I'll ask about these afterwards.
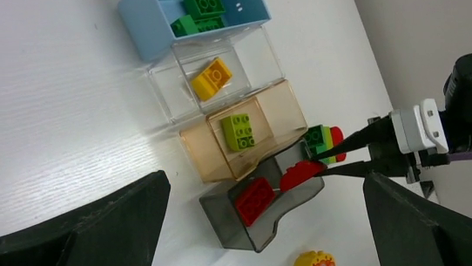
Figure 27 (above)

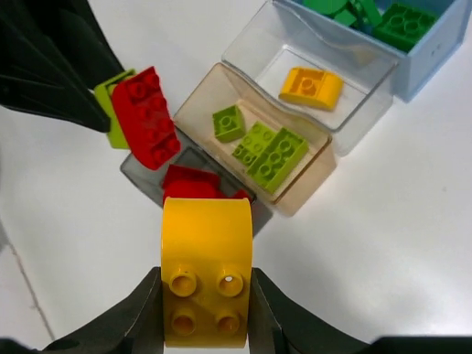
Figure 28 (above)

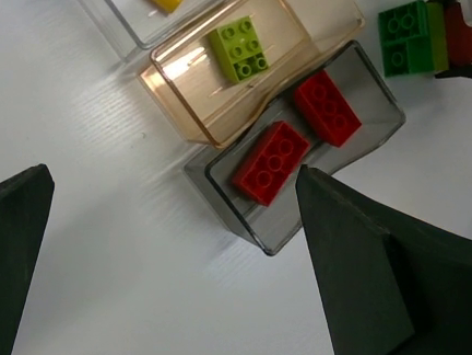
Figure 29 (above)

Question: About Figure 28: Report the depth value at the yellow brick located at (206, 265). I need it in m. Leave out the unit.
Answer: 0.123

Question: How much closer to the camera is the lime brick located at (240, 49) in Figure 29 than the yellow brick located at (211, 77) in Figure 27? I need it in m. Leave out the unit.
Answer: 0.099

